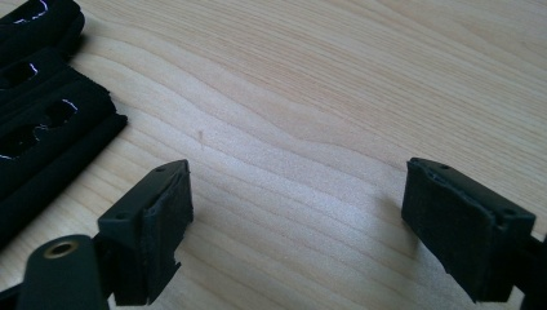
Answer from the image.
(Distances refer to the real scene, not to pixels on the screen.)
- Next, the distance between the point at [437, 238] and the point at [217, 260].
- 69 mm.
- Next, the distance between the point at [130, 202] and the point at [212, 240].
- 43 mm.
- Next, the distance between the point at [372, 253] and the point at [241, 168].
- 58 mm.
- Need depth of the point at [301, 257] from the camera.
- 97 mm.
